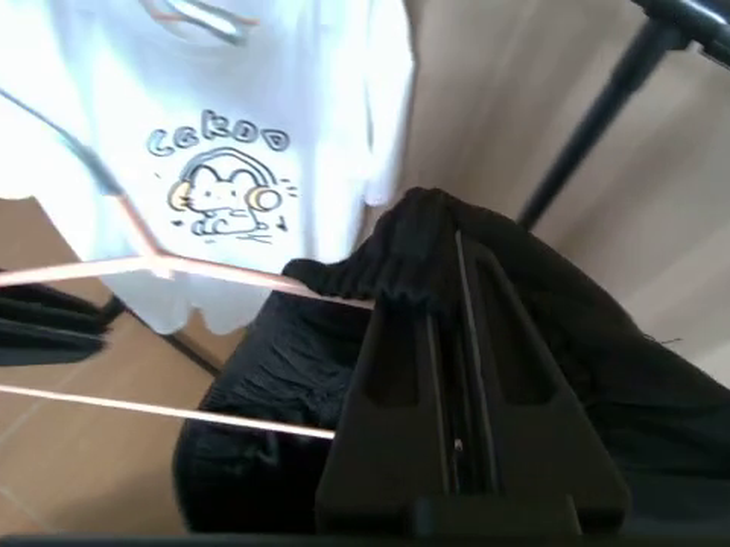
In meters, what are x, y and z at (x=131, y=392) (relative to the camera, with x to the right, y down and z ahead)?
(-0.563, 0.290, 1.244)

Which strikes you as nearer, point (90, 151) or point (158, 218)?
point (90, 151)

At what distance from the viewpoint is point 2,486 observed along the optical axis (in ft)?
3.626

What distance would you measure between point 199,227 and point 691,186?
66.0cm

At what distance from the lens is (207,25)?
0.503 meters

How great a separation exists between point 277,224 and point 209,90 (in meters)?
0.257

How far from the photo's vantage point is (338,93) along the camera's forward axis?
0.617 m

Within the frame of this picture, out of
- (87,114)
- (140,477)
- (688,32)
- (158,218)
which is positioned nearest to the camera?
(688,32)

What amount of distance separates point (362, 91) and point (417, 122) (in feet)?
0.417

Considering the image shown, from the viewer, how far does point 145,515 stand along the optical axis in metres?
1.115

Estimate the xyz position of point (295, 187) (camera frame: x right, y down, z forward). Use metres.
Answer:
(-0.098, -0.123, 0.725)

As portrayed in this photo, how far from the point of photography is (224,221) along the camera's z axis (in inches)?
30.02

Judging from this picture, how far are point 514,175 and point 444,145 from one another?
0.438ft

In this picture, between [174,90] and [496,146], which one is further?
[496,146]

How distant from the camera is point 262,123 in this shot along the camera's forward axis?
62.2cm

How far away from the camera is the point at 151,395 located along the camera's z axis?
1.247 meters

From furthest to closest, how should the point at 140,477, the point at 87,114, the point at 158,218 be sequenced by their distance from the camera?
the point at 140,477
the point at 158,218
the point at 87,114

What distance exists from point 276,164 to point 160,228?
0.619ft

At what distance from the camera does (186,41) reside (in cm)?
51.1

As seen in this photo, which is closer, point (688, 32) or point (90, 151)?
point (688, 32)

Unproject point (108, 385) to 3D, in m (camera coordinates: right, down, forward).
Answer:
(-0.619, 0.272, 1.248)

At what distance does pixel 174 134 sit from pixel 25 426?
94.1 cm

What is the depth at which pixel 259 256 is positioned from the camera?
0.855 m
